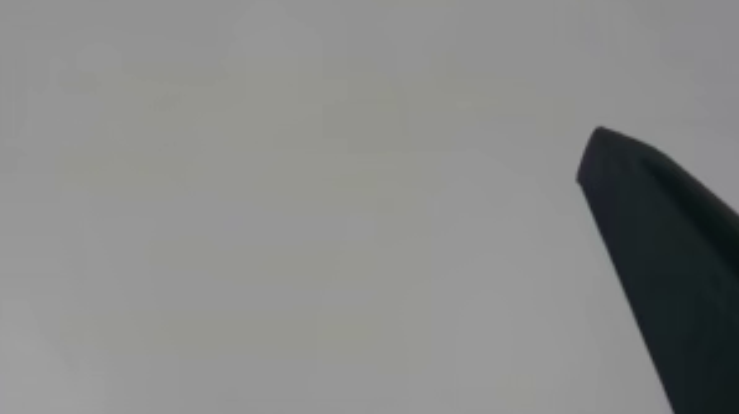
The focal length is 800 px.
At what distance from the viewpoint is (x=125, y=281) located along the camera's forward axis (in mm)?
277

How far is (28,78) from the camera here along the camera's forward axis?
36.0 cm

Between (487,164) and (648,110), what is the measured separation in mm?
83

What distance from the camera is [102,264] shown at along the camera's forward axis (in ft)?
0.925

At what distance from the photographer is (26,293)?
0.879ft

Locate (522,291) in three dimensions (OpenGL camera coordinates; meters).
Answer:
(0.050, -0.029, -0.292)

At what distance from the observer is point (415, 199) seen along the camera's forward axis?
0.321 m

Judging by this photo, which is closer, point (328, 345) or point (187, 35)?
point (328, 345)

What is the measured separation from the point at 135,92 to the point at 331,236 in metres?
0.124

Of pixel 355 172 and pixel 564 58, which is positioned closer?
pixel 355 172

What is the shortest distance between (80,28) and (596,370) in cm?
28.8

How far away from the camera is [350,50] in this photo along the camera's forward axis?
1.288 feet

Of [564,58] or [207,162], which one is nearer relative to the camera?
[207,162]

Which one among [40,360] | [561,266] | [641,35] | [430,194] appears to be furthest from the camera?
[641,35]

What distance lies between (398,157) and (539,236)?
0.064 metres

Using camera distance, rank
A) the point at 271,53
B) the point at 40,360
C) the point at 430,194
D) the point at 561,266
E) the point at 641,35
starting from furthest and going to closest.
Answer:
the point at 641,35
the point at 271,53
the point at 430,194
the point at 561,266
the point at 40,360

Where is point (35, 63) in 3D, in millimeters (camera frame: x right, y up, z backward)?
(-163, 71, -369)

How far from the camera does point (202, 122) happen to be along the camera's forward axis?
0.345 metres

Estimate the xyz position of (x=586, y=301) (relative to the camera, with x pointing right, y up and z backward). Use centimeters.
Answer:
(7.1, -3.2, -29.2)

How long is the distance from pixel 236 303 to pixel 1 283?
86mm

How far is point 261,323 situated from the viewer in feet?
0.886

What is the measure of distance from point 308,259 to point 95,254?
0.079 metres

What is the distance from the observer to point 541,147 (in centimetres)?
35.0
